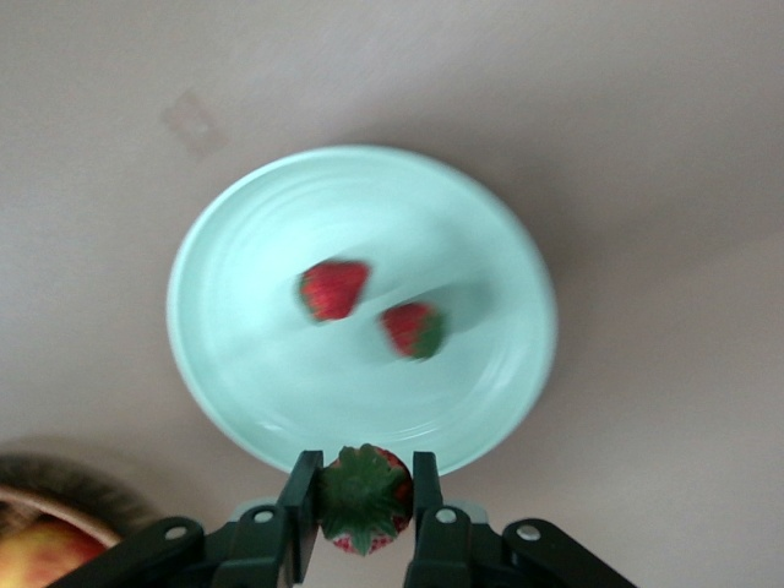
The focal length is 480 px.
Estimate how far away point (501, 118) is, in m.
0.223
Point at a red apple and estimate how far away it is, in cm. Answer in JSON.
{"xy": [50, 548], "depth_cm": 29.2}
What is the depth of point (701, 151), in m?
0.226
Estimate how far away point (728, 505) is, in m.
0.316
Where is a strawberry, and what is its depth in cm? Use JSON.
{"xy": [365, 486], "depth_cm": 14.1}
